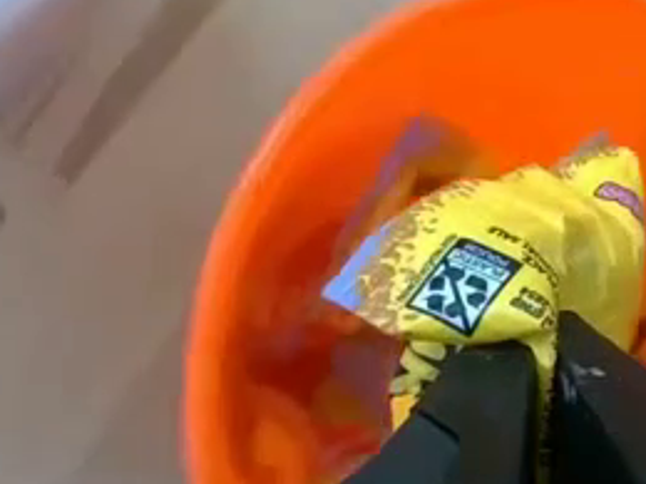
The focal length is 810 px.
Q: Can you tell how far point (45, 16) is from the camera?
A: I'd estimate 21.5 centimeters.
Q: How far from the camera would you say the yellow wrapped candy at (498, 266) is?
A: Looks like 9.7 centimeters.
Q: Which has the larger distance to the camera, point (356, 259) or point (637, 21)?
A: Point (637, 21) sits farther back.
